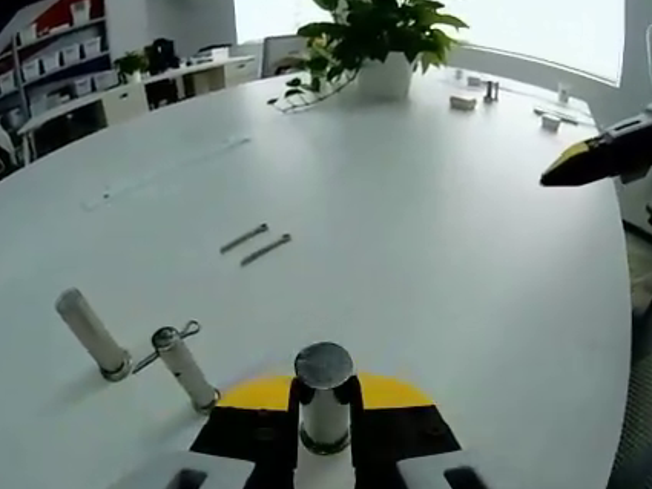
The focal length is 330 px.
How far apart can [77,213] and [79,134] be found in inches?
153.11

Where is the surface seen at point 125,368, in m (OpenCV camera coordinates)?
(-0.130, 0.082, 0.171)

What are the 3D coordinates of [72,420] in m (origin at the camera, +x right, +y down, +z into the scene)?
(-0.160, 0.115, 0.136)

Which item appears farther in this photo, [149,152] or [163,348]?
[149,152]

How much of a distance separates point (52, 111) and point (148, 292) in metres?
3.358

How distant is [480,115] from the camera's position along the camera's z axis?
66.0 centimetres

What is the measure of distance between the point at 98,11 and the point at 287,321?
5.764 metres

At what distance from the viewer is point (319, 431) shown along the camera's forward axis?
0.124 metres

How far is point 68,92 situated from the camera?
10.532 feet

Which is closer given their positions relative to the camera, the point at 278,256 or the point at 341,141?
the point at 278,256

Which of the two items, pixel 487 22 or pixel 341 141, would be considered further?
pixel 487 22

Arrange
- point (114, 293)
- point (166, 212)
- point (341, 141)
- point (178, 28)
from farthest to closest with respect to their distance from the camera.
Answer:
point (178, 28)
point (341, 141)
point (166, 212)
point (114, 293)

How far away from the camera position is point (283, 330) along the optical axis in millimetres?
208

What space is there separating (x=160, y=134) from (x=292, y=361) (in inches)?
24.88

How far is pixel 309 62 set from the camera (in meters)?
0.677

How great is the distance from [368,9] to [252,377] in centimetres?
79.4

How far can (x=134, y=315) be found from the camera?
21.5 centimetres

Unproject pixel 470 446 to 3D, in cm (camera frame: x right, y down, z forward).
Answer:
(7.7, 10.8, 13.5)

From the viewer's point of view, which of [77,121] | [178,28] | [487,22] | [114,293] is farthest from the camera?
[178,28]

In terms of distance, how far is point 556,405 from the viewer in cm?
14.3

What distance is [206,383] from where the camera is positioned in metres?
0.149

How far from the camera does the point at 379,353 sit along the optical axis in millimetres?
191

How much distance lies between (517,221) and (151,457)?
1.216ft
